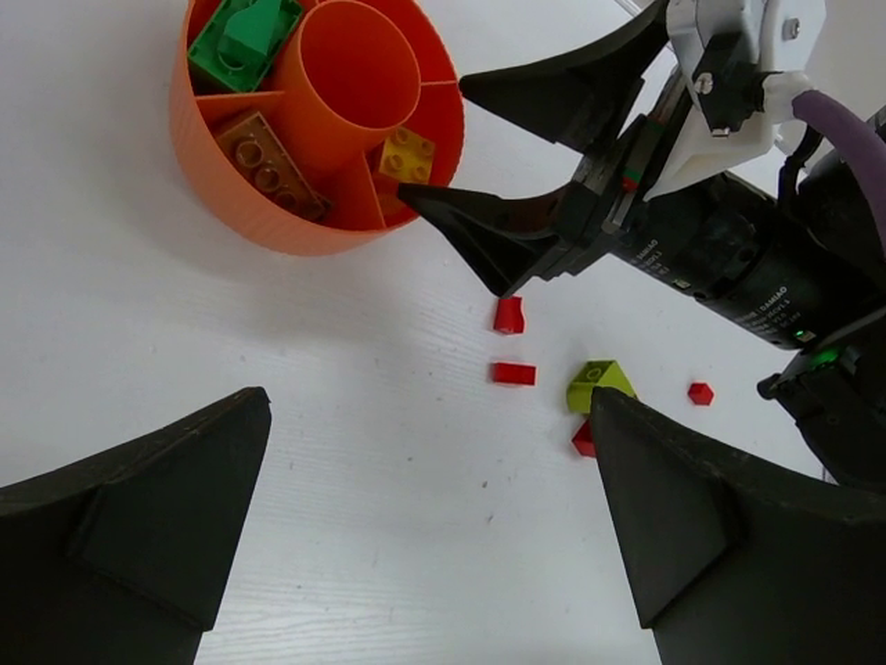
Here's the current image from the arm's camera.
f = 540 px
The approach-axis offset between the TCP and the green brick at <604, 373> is 18.3 centimetres.
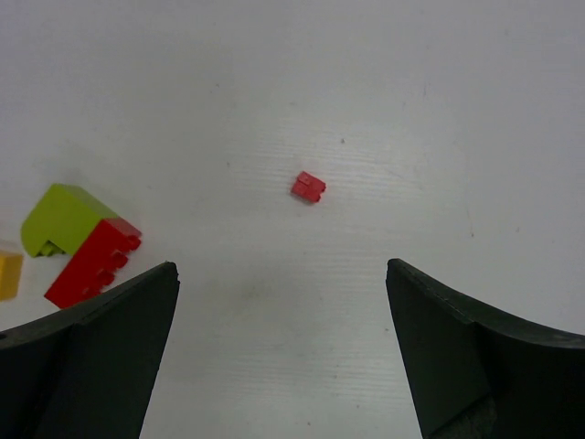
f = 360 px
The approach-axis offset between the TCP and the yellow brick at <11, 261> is 5.9 centimetres.
